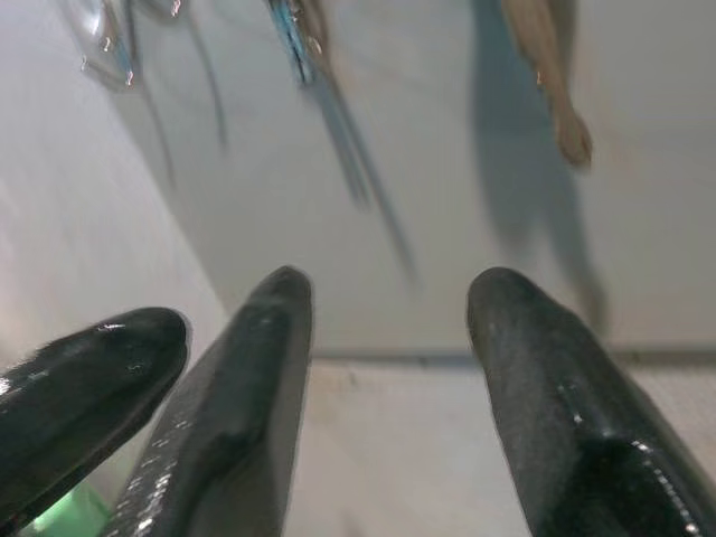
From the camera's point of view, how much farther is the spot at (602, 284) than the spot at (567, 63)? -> 21 mm
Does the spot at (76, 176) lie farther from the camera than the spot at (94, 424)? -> yes
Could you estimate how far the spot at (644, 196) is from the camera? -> 110 mm
